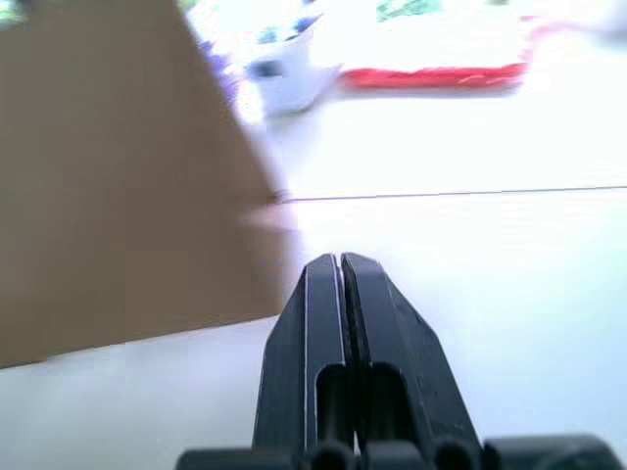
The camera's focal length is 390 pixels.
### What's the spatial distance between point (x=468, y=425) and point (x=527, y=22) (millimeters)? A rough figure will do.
Looks like 576 mm.

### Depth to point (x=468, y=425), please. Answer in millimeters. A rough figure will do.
Approximately 58 mm.

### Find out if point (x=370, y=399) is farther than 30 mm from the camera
Yes.

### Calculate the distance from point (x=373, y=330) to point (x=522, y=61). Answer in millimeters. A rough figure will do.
About 481 mm apart.

